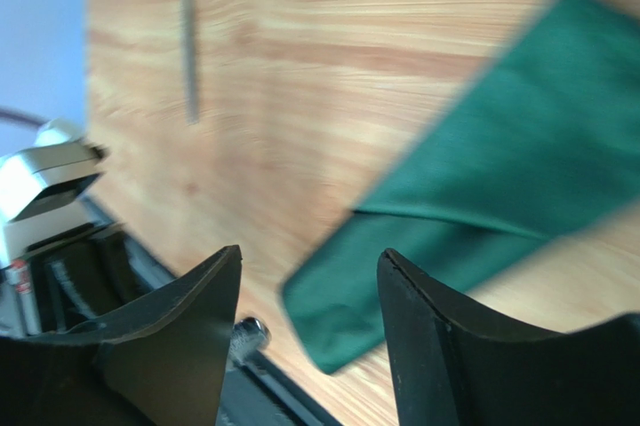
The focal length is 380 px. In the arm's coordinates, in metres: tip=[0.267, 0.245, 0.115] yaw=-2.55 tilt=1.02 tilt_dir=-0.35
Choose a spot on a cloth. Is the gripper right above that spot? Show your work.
Cloth: pixel (561, 139)
Spot straight below the gripper: (416, 228)
Error right in the picture ≈ 0.066 m
Error up in the picture ≈ 0.045 m
Picture right, in the arm's axes = (cos(yaw), sin(yaw)) = (cos(-2.55), sin(-2.55)) = (-0.830, -0.558)
Picture up, in the arm's axes = (-sin(yaw), cos(yaw)) = (0.558, -0.830)
Move = error right × picture right + error up × picture up = 0.066 × (-0.830, -0.558) + 0.045 × (0.558, -0.830) = (-0.030, -0.074) m
Goal = tip + move = (0.267, 0.245) + (-0.030, -0.074) = (0.237, 0.171) m
Distance to move = √((-0.030)² + (-0.074)²) = 0.080 m
Lined up (within 0.02 m)? 0.080 ≥ 0.02, so no
